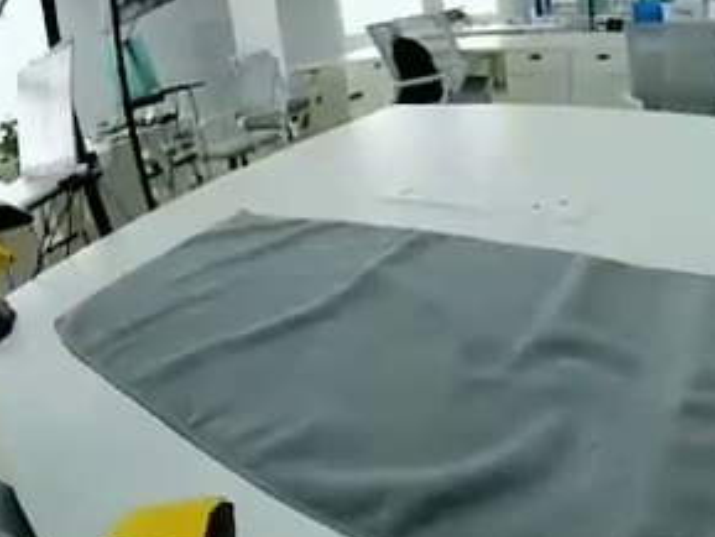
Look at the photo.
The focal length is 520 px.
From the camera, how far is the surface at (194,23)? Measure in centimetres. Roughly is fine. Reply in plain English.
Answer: Relative to the camera, the surface at (194,23) sits at a depth of 486 cm.
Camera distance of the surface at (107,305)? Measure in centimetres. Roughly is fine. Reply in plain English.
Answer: The z-distance from the camera to the surface at (107,305) is 61 cm.
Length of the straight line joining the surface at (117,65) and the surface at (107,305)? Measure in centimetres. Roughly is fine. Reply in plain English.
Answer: The distance from the surface at (117,65) to the surface at (107,305) is 171 cm.
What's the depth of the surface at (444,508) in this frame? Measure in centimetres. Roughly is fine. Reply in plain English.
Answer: The camera sees the surface at (444,508) at a depth of 26 cm.
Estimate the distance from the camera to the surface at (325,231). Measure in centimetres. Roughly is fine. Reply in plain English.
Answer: The surface at (325,231) is at a depth of 65 cm.
